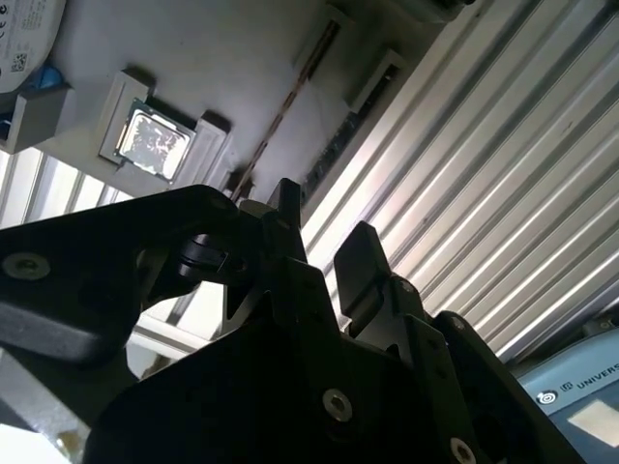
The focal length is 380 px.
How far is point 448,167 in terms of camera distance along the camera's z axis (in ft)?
0.812

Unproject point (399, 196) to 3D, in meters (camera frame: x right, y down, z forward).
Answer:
(0.061, -0.023, 0.257)

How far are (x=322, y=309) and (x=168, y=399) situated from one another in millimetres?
35

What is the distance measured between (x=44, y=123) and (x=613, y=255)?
0.389 m

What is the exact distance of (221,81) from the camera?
213mm

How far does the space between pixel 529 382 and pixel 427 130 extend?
22.5 centimetres

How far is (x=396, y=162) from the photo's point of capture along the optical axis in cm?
24.5

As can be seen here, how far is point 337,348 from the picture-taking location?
0.074 m

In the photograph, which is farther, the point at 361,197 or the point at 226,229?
the point at 361,197

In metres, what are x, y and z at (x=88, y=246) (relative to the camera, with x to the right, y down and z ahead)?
(-0.044, 0.003, 0.076)

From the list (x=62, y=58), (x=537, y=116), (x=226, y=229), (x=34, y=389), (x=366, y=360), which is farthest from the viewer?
(x=537, y=116)

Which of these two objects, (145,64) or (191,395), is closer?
(191,395)

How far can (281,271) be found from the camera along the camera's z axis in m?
0.092

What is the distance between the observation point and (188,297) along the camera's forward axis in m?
0.298

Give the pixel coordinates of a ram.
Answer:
[281, 116]

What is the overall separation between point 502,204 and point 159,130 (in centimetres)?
22.6

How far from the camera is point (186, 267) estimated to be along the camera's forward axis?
0.098 metres

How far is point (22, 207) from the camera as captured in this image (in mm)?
257
